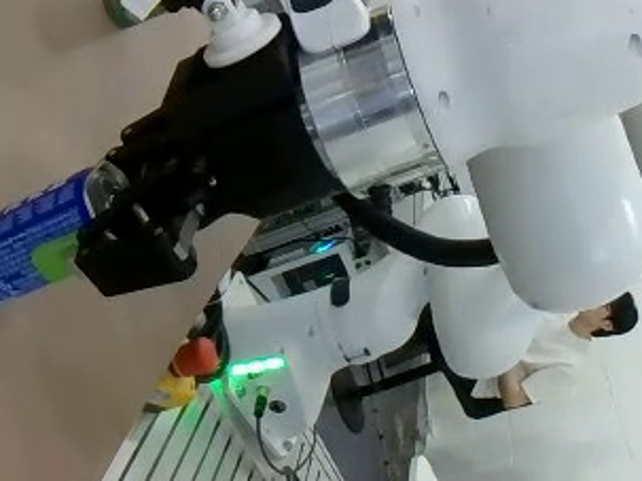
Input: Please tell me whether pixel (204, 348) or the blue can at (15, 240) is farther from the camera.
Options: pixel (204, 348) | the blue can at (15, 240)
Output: pixel (204, 348)
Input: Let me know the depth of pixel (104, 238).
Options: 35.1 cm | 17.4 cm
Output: 35.1 cm
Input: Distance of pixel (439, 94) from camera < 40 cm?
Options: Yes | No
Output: Yes
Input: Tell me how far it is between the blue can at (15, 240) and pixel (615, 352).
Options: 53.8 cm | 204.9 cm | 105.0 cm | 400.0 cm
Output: 400.0 cm
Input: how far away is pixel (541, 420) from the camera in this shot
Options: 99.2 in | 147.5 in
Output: 147.5 in
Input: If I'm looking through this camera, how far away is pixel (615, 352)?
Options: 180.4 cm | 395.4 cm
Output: 395.4 cm
